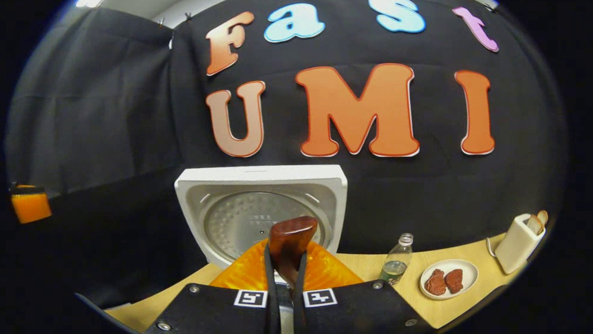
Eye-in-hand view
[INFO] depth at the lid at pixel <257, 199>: 9.1 in
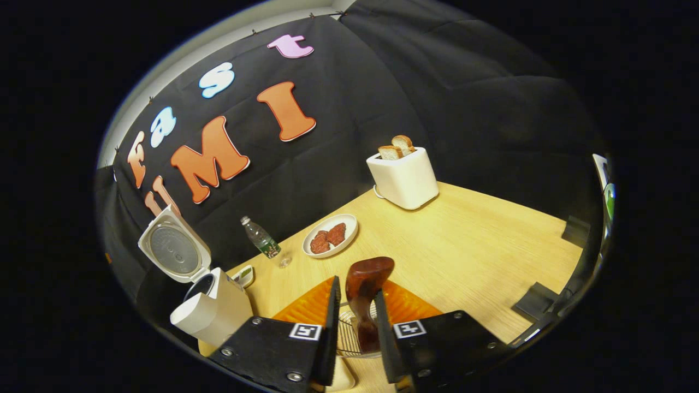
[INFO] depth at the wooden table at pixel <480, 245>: 9.8 in
